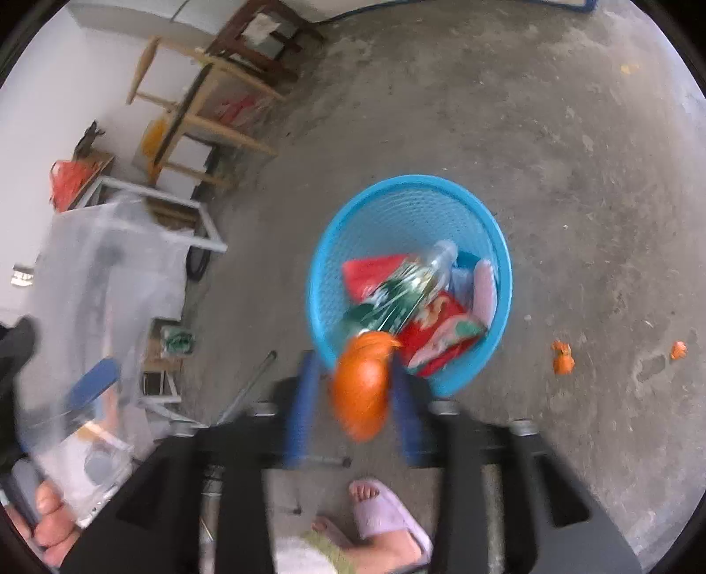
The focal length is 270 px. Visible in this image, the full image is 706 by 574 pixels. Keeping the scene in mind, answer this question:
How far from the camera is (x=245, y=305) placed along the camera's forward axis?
0.881 metres

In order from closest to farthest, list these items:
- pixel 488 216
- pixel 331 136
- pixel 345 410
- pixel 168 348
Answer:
pixel 345 410
pixel 488 216
pixel 331 136
pixel 168 348

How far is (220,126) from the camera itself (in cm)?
70.9

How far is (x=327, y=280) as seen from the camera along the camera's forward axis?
34.7cm

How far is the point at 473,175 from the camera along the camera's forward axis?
0.417 m

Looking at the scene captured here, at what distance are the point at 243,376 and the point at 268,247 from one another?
44.4cm

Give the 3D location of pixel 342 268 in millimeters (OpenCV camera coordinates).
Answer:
(-10, -31, 360)

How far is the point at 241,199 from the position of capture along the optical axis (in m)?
1.023

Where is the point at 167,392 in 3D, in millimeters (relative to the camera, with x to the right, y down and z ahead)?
(-1355, 749, 1586)

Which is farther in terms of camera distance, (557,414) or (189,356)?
(189,356)

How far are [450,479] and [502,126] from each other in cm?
54.6

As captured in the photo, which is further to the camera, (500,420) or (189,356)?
(189,356)

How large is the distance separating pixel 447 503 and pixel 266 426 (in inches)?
2.01

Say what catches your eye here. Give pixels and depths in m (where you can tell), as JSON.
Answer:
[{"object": "basket", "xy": [397, 208]}, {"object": "plastic bottle", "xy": [411, 282]}, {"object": "orange peel", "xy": [362, 389], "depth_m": 0.093}]

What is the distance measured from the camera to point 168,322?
1.363 m

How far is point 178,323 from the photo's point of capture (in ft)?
4.659

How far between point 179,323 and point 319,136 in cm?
135.2

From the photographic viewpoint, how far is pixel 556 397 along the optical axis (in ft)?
0.945
